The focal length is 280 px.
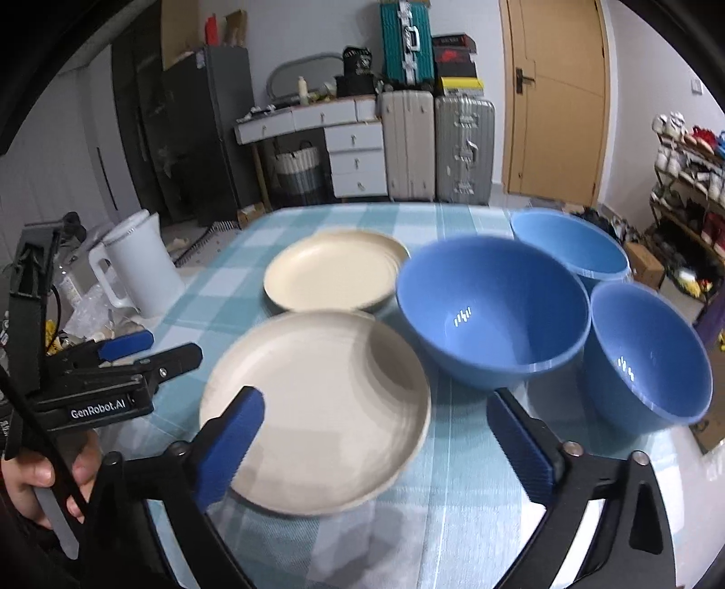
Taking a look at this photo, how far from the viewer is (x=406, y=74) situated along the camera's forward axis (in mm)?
1260

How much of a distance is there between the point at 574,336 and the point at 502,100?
240.3 centimetres

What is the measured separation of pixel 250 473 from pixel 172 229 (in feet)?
9.725

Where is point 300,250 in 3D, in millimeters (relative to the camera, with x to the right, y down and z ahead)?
(-131, -105, 455)

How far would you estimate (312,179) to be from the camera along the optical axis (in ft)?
6.167

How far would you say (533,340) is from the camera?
0.260 meters

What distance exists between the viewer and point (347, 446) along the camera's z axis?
21.1cm

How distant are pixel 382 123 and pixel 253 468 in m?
1.873

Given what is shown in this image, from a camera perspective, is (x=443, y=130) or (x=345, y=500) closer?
(x=345, y=500)

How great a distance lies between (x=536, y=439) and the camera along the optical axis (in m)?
0.071

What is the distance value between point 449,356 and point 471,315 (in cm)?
13.4

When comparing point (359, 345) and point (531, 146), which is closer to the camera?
point (359, 345)

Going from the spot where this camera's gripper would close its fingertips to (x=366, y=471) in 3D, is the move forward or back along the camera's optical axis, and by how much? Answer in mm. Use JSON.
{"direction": "forward", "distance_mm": 67}

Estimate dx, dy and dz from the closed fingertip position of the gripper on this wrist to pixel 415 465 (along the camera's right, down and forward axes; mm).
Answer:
(31, 92, 74)

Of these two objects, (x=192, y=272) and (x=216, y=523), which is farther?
(x=192, y=272)

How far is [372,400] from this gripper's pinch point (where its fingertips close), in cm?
12.6

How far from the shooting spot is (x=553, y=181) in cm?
197.0

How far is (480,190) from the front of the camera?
166.5 cm

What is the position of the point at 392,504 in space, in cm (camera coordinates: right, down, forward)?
(1.3, 15.2, 18.1)

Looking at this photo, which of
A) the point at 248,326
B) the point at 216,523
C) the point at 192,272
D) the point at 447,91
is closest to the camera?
the point at 216,523

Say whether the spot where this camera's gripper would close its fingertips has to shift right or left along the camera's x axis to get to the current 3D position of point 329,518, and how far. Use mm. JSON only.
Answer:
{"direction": "left", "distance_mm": 39}

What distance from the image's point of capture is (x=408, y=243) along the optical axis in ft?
1.564

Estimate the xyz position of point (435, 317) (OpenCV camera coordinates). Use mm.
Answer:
(61, 6, 285)

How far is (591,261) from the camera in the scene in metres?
0.329

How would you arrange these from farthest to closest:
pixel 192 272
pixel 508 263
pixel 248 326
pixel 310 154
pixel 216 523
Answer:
pixel 310 154, pixel 192 272, pixel 248 326, pixel 508 263, pixel 216 523

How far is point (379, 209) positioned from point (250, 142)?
1906 millimetres

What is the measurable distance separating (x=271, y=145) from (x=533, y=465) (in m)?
2.439
